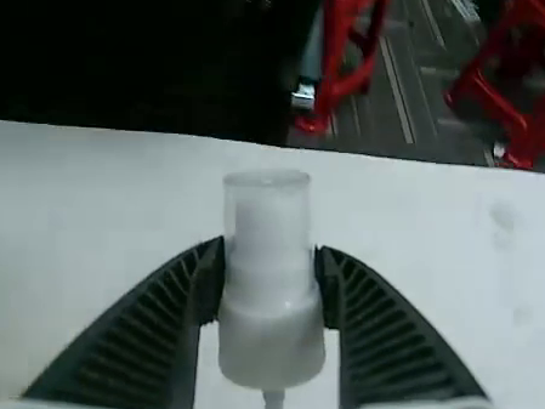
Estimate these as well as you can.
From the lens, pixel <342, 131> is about 55.4 in away.
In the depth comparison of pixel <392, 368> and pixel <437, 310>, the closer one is pixel <392, 368>.
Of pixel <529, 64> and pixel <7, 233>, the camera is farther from pixel <529, 64>.
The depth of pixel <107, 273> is 14.4 in.
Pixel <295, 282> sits 5.2 in from the camera.
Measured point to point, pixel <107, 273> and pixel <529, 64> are 60.3 in apart.
